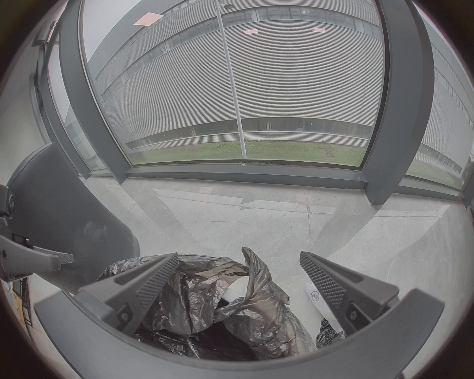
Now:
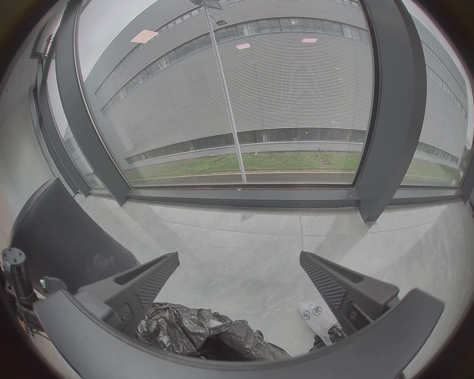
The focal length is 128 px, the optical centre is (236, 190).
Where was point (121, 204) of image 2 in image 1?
[120, 182]
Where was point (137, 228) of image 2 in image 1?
[135, 204]
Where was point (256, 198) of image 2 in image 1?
[261, 173]
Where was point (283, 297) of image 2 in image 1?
[288, 275]
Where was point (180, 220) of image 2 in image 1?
[180, 195]
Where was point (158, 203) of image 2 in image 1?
[158, 180]
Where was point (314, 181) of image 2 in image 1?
[321, 160]
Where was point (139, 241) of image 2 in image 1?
[136, 217]
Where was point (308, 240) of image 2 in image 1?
[315, 218]
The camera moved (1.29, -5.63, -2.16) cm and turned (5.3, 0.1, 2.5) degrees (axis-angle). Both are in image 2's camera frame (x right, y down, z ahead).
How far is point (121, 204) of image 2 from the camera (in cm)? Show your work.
Same point in image 1: (120, 182)
Lens distortion: too large to triangulate
Depth by eye ≈ 76.9 cm
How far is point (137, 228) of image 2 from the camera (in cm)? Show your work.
Same point in image 1: (135, 204)
Lens distortion: too large to triangulate
Depth by eye ≈ 56.1 cm
